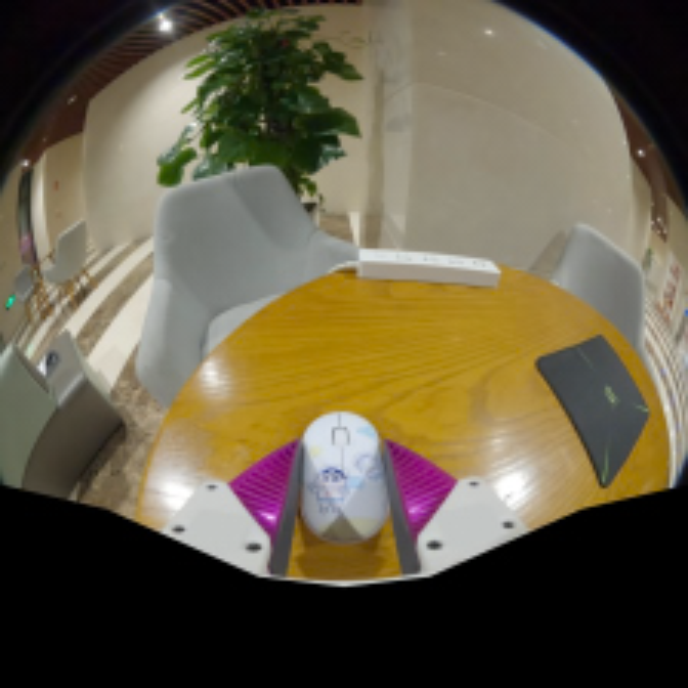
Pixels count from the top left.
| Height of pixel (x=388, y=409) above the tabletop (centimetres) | 0.0 |
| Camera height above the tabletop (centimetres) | 20.1 |
